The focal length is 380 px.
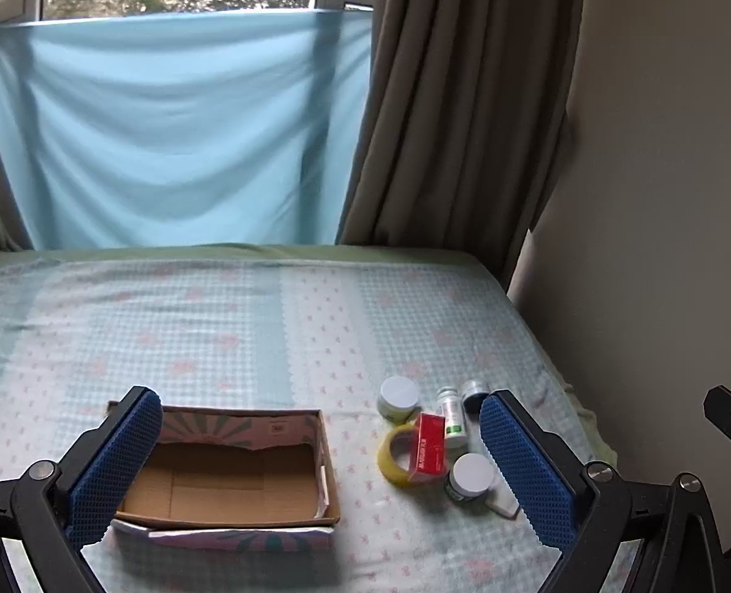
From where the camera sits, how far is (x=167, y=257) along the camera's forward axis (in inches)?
36.32

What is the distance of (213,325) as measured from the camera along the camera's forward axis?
0.766 m

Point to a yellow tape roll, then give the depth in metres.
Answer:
(387, 457), 0.564 metres

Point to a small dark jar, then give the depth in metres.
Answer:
[474,390], 0.712 metres

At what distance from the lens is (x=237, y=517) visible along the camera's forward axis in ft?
1.485

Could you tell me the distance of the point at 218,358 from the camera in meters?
0.698

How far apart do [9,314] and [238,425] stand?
28.36 inches

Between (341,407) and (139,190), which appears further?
(139,190)

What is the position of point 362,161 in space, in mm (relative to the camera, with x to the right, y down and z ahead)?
(-2, -381, 1020)

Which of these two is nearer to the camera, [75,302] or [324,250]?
[75,302]

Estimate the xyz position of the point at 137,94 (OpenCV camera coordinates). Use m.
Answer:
(-0.624, -0.580, 0.810)

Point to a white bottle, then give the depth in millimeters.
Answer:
(452,419), 636 millimeters

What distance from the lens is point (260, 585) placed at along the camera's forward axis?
38.4 centimetres

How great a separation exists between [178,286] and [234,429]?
18.91 inches

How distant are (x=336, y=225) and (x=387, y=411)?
738mm

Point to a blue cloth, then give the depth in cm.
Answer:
(176,130), 92.2 cm

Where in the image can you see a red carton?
(428,443)

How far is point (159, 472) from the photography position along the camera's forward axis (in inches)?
18.63

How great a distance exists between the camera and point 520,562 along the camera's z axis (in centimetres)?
45.1

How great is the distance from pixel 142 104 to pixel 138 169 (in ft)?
0.668

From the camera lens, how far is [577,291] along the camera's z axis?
109.5 cm

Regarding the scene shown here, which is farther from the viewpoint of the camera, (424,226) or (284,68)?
(424,226)
